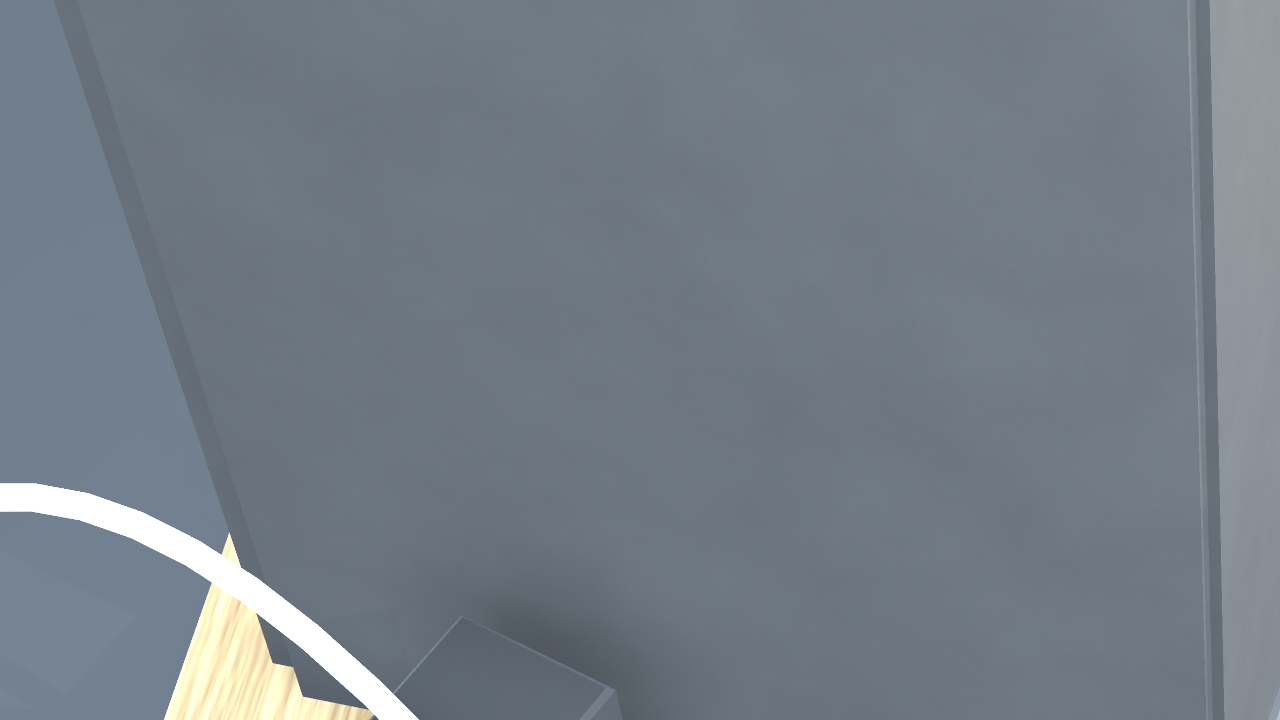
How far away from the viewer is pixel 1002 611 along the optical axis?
105.2cm

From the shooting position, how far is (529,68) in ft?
3.11

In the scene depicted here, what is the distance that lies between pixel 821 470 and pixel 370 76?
17.7 centimetres

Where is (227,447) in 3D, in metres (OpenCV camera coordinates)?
(-0.130, 0.028, 1.121)

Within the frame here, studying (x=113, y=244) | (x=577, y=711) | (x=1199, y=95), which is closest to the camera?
(x=1199, y=95)

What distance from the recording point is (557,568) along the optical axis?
3.643ft

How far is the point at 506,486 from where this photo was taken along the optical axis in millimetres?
1088

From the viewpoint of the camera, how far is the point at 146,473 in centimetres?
129.7

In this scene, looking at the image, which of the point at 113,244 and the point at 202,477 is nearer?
the point at 202,477

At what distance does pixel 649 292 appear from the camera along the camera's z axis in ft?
3.28

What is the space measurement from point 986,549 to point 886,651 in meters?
0.07

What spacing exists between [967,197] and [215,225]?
0.24 metres

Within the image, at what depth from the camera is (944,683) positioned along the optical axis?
1087 mm

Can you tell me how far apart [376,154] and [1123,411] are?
218 millimetres

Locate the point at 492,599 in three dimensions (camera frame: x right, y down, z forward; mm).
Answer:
(-47, 76, 1135)

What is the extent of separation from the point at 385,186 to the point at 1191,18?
0.822 ft

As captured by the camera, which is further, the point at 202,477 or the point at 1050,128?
the point at 202,477

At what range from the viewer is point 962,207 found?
0.93 metres

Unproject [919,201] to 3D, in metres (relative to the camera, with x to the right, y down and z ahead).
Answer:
(0.073, -0.042, 0.935)

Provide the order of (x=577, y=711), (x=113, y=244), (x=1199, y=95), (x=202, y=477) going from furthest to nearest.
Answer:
(x=113, y=244)
(x=202, y=477)
(x=577, y=711)
(x=1199, y=95)

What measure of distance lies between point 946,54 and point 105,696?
0.47m

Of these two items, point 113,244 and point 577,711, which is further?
point 113,244

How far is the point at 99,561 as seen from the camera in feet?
4.17
